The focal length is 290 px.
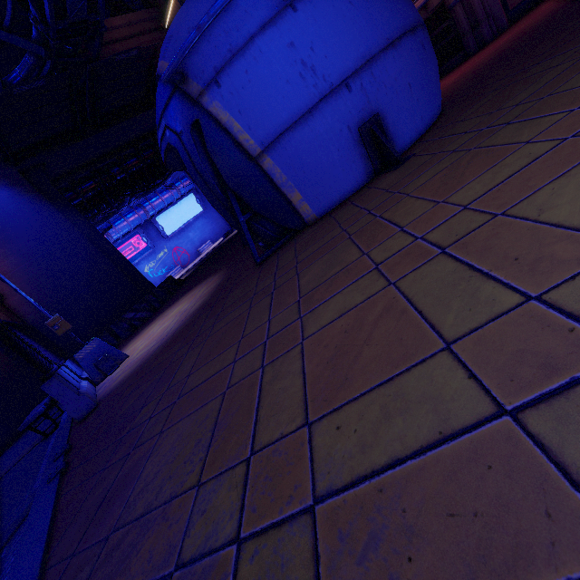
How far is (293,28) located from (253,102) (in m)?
1.32

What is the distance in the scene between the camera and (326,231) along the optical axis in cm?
497

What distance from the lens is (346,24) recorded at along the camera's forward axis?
4.94m

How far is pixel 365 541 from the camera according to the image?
1.05 meters

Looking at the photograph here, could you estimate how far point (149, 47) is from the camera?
14.7 m

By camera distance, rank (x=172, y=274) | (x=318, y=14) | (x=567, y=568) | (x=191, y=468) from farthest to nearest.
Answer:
1. (x=172, y=274)
2. (x=318, y=14)
3. (x=191, y=468)
4. (x=567, y=568)

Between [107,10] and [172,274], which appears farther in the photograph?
[172,274]

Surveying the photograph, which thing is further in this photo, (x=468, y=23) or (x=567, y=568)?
(x=468, y=23)

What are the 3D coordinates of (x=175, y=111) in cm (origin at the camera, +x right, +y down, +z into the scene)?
(-238, -369, 602)

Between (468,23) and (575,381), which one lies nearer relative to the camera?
(575,381)

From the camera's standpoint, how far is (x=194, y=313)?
7105 millimetres

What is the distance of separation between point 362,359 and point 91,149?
22138 mm

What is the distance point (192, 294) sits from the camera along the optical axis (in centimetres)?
1046

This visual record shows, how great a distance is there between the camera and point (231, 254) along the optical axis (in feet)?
41.8

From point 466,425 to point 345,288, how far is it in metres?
1.73

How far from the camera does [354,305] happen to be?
241cm

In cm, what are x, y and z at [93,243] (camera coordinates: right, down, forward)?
(-1103, -262, 1630)

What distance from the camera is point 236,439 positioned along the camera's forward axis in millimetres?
2018

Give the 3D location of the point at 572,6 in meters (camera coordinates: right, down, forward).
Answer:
(6.41, -6.44, 6.59)

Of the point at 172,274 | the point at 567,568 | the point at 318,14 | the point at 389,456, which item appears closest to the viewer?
the point at 567,568

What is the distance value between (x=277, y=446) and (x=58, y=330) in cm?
869

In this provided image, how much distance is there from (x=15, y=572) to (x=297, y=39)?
295 inches

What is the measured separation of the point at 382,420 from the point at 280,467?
24.6 inches
